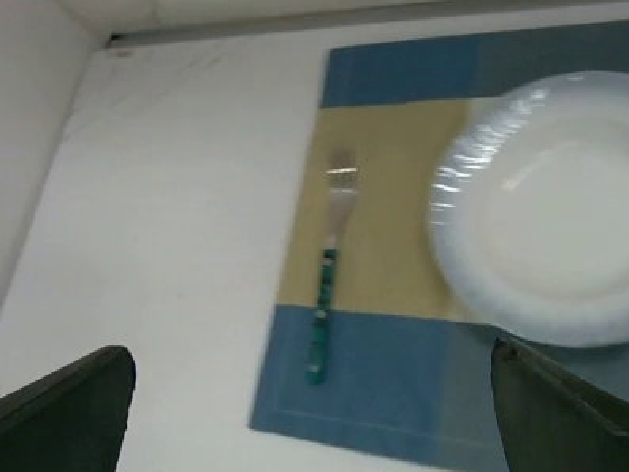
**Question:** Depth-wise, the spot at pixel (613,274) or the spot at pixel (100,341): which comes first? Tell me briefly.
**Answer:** The spot at pixel (613,274).

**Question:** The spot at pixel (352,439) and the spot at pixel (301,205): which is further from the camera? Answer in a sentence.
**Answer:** The spot at pixel (301,205) sits farther back.

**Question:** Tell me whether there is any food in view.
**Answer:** No, there isn't any.

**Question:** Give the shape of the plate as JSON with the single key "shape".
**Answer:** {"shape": "round"}

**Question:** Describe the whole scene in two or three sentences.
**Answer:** A white plate and a fork with a green handle lie on a blue and tan placemat. The placemat is on a white surface, and two dark gripper fingers show at the bottom corners of the view.

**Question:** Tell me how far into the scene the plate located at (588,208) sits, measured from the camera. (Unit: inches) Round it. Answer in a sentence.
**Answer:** The depth is 18 inches.

